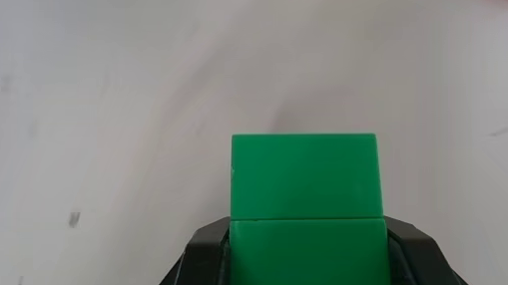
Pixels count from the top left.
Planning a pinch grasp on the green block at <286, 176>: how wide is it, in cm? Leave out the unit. 1.9
